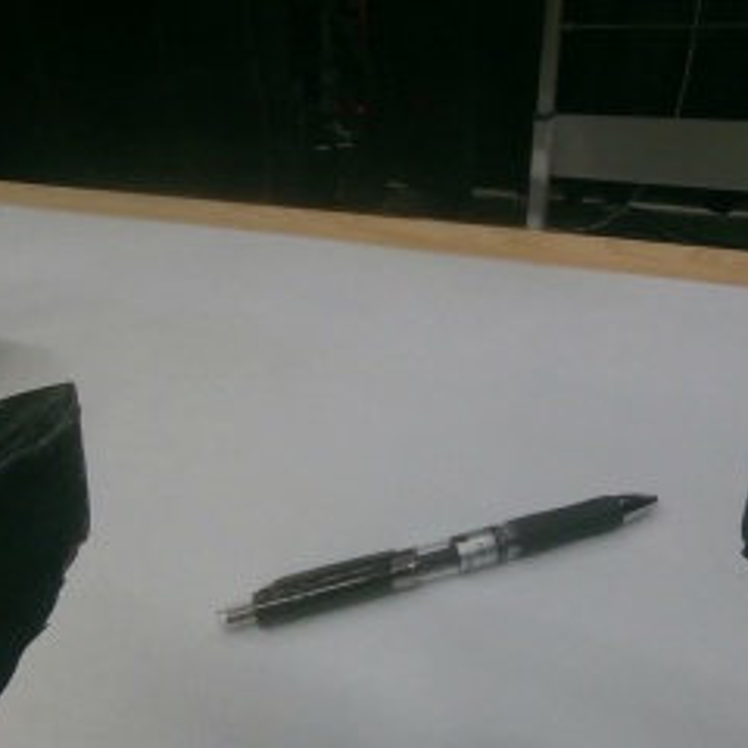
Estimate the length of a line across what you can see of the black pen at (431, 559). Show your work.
Real size: about 14.8 cm
Opposite edges: (219, 617), (655, 498)
Apparent size = sqrt((655 - 219)^2 + (617 - 498)^2) = 452 px
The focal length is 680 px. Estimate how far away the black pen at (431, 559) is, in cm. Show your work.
Distance from the camera = focal length * real size / apparent size = 680 * 14.8 / 452 = 22.3 cm
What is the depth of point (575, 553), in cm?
22.2
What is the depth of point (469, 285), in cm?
38.4
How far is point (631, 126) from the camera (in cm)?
152.8
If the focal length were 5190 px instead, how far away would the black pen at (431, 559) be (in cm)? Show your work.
Distance from the camera = focal length * real size / apparent size = 5190 * 14.8 / 452 = 169.9 cm
